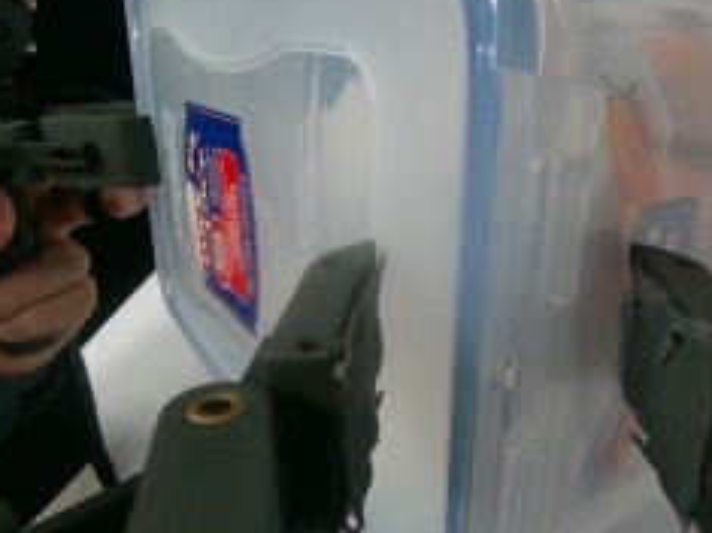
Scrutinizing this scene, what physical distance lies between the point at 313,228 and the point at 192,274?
0.104 meters

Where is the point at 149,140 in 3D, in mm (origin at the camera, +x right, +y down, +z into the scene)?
(-66, -41, 225)

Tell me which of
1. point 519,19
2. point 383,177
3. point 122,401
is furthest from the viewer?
point 122,401

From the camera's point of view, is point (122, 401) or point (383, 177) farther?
point (122, 401)

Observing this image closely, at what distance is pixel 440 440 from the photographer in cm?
9.3

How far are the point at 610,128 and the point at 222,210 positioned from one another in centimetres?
13.3

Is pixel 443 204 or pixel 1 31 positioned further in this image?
pixel 1 31

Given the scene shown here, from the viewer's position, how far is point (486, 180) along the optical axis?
0.079 meters

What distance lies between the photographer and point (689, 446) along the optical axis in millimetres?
75

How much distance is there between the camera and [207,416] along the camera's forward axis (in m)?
0.068

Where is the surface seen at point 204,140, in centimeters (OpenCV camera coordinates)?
(-4.5, -3.8, 20.5)

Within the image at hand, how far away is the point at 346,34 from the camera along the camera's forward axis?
105 millimetres

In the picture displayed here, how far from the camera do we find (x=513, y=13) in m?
0.074

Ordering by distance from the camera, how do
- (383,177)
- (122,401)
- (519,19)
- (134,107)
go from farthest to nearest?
(122,401)
(134,107)
(383,177)
(519,19)

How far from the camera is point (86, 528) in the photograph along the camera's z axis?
0.068 meters

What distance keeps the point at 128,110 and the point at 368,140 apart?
7.72 inches

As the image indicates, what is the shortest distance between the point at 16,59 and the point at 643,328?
0.965ft

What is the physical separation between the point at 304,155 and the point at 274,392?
0.079 meters

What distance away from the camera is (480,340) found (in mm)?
85

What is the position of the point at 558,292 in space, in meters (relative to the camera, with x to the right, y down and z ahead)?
(0.028, 0.003, 0.087)

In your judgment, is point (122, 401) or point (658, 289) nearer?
point (658, 289)

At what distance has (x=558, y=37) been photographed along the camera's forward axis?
0.249ft

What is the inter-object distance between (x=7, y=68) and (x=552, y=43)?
11.12 inches
